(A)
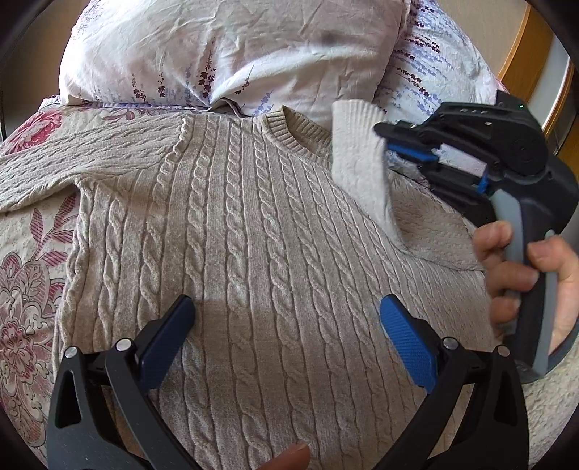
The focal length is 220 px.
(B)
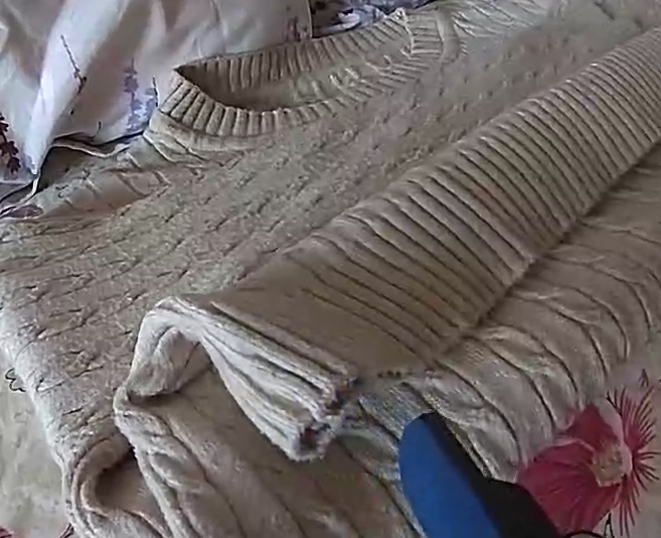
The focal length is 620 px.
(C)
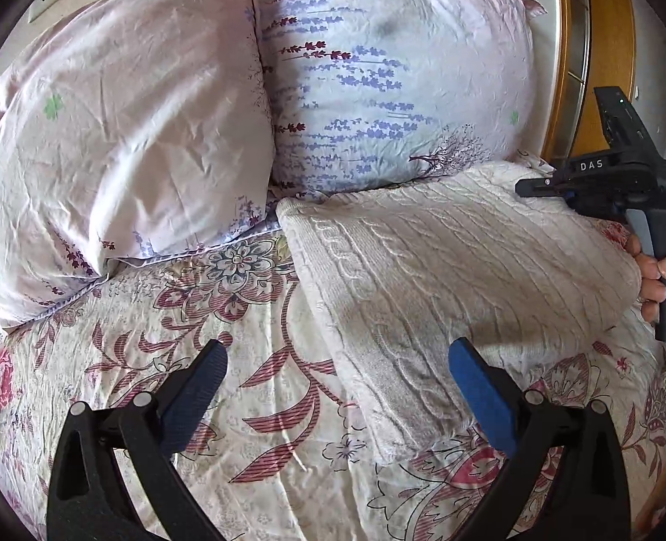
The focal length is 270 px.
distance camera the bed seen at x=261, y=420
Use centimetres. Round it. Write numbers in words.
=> fourteen centimetres
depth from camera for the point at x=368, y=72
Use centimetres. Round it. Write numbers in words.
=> twenty-one centimetres
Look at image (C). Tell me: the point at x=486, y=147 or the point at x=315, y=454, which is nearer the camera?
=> the point at x=315, y=454
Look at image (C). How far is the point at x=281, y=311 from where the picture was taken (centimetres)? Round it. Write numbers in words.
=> twenty centimetres
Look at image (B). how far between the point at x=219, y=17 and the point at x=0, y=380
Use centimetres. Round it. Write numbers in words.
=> twenty-three centimetres
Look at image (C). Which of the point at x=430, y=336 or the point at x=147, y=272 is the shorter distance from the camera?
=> the point at x=430, y=336
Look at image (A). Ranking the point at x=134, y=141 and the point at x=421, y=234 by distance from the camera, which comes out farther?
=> the point at x=421, y=234
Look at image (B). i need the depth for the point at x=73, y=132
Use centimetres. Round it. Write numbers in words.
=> thirty-two centimetres
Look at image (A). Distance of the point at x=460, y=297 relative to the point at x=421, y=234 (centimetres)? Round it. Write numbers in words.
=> ten centimetres
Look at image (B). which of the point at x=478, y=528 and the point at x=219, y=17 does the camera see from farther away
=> the point at x=219, y=17
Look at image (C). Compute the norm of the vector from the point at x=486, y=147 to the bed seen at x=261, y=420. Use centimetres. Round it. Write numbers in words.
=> thirty-nine centimetres
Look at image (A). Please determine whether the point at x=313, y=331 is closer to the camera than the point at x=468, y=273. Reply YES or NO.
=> YES
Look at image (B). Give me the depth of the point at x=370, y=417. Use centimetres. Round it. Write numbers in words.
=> seventeen centimetres
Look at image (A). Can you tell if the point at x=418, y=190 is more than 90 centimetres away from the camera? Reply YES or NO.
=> NO
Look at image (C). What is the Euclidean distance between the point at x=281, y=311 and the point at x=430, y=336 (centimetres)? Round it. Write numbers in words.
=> eleven centimetres
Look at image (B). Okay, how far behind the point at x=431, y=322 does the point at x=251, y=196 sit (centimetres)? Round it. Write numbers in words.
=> eight centimetres
